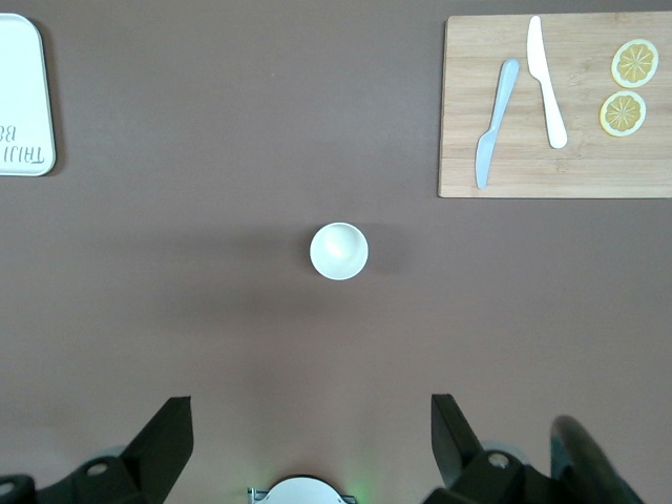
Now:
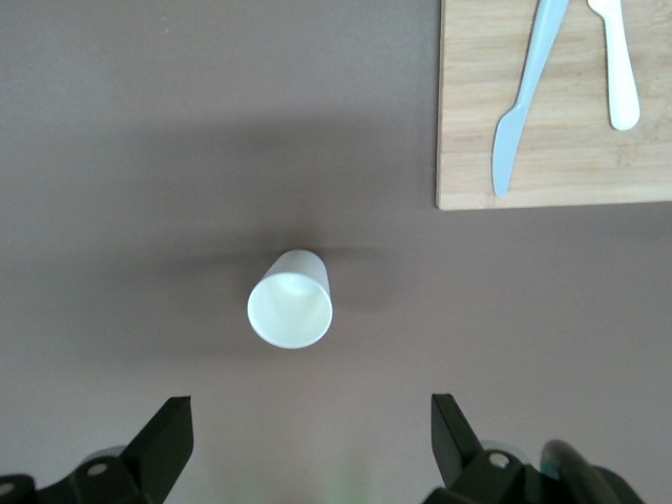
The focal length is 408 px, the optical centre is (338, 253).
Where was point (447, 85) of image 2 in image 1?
[446, 115]
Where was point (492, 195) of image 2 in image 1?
[476, 188]
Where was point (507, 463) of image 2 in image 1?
on the gripper
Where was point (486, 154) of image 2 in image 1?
[471, 160]
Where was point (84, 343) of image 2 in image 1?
[173, 290]
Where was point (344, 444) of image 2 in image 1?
[363, 391]
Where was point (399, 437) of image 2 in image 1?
[407, 385]
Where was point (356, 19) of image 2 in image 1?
[390, 74]
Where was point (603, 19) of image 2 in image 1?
[539, 82]
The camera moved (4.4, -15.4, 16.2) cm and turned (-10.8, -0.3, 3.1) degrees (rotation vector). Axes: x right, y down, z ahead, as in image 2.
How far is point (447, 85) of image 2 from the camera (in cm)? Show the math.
Same point in image 1: (446, 115)
Lens distortion: small
With the camera's turn undone = (446, 115) rotated by (10.8, 0.3, -3.1) degrees = (448, 16)
Shift in y = 16 - 85 = -69 px
Pixels from centre = 16 - 253 = -237 px
Depth = (focal length · move down - pixels from centre · move ahead) / shift = (408 · (-15.4) - (-237) · 16.2) / (-69) = (-6283.2 - (-3839.4)) / (-69) = -2443.8 / (-69) = 35.4 cm
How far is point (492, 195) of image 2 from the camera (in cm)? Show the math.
Same point in image 1: (476, 188)
Lens distortion: small
With the camera's turn undone = (476, 188) rotated by (10.8, 0.3, -3.1) degrees = (480, 97)
Shift in y = 97 - 195 = -98 px
Pixels from centre = 97 - 253 = -156 px
Depth = (focal length · move down - pixels from centre · move ahead) / shift = (408 · (-15.4) - (-156) · 16.2) / (-98) = (-6283.2 - (-2527.2)) / (-98) = -3756 / (-98) = 38.3 cm
